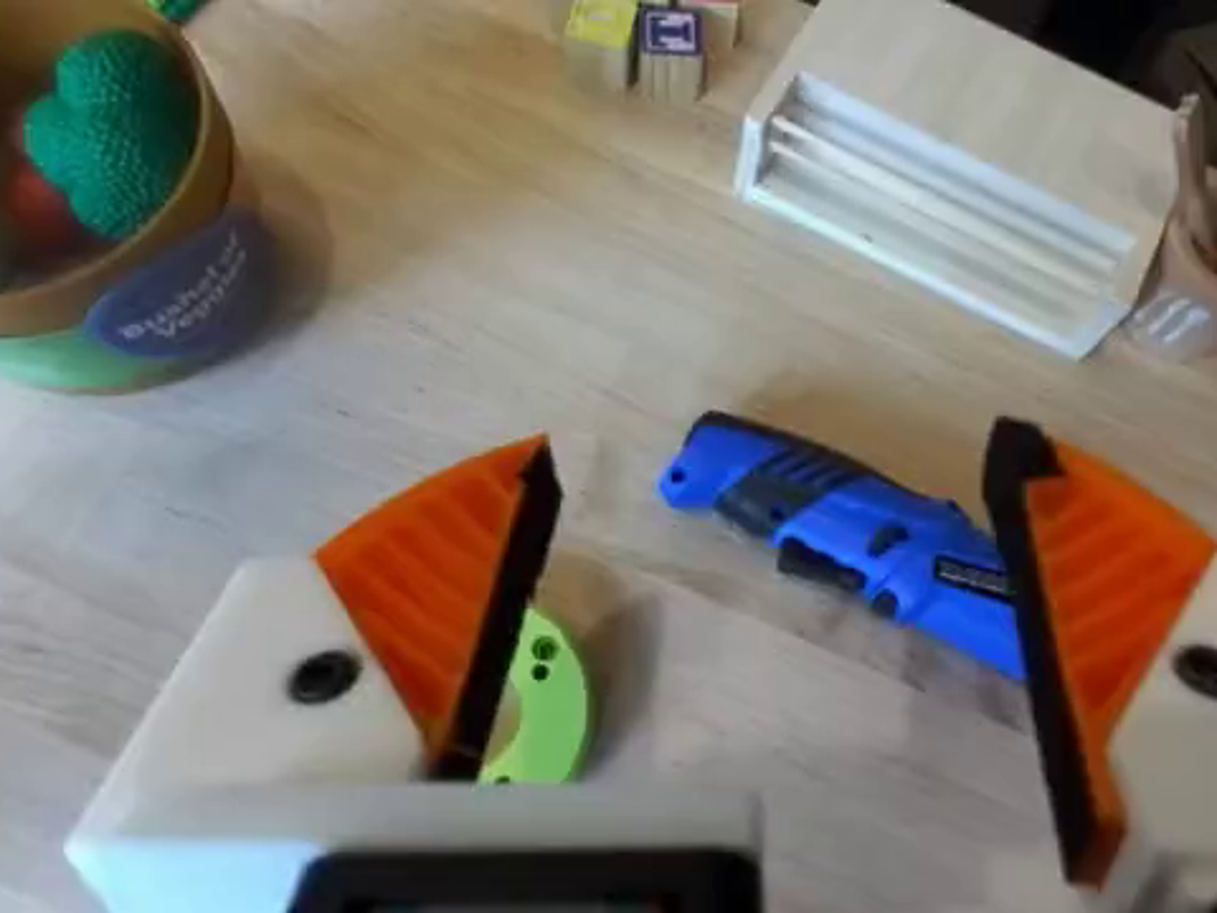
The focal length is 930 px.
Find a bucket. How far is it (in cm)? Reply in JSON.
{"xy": [74, 242], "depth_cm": 32.9}
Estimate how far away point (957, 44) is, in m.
0.464
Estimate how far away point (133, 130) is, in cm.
32.0
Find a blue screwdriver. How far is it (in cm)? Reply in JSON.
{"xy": [860, 531], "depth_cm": 36.0}
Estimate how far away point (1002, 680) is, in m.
0.382
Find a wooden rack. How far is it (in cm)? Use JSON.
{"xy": [952, 166], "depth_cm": 43.1}
